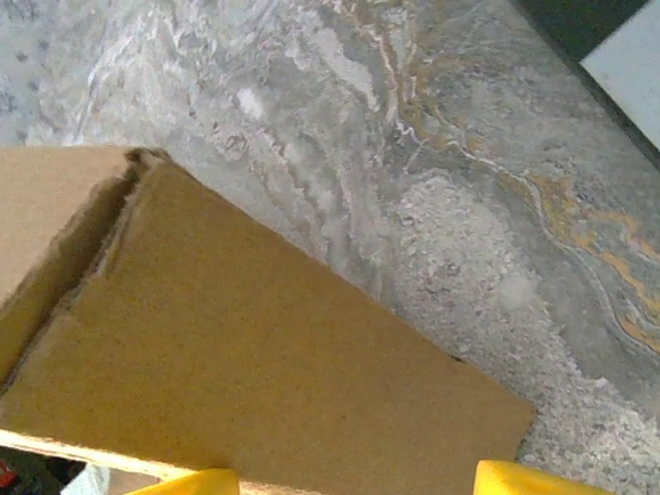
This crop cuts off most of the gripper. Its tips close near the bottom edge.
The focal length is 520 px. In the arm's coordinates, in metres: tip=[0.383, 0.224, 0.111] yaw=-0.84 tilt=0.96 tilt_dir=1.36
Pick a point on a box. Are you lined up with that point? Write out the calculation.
Box: at (116, 320)
Going straight down, the gripper lands at: (550, 466)
Gap right in the image ≈ -0.008 m
Gap up in the image ≈ 0.026 m
Image right, in the arm's axes = (cos(yaw), sin(yaw)) = (cos(-0.84), sin(-0.84)) = (0.667, -0.745)
Image up, in the arm's axes = (-sin(yaw), cos(yaw)) = (0.745, 0.667)
Move = gap right × image right + gap up × image up = -0.008 × (0.667, -0.745) + 0.026 × (0.745, 0.667) = (0.014, 0.023) m
Target = tip + move = (0.383, 0.224) + (0.014, 0.023) = (0.397, 0.247) m
Distance to move = √(0.014² + 0.023²) = 0.027 m
Lined up (within 0.02 m)? 0.027 ≥ 0.02, so no
